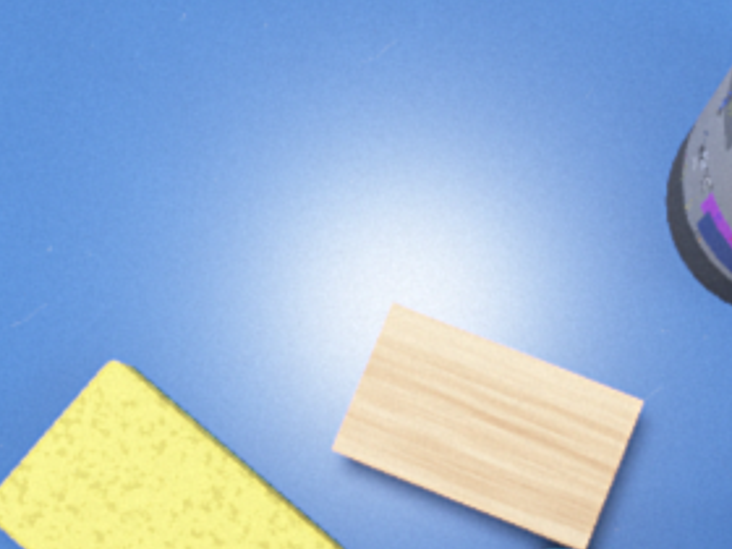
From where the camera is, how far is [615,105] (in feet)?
1.670

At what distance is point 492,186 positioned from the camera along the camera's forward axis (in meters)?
0.509

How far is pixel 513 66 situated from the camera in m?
0.514

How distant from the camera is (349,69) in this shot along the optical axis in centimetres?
51.9

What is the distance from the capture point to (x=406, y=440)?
46.5 cm

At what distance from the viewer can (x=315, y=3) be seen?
52.4 centimetres

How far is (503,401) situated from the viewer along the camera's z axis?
464mm

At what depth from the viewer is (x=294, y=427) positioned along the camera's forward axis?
0.503 meters

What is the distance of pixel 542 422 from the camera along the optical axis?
46.2cm
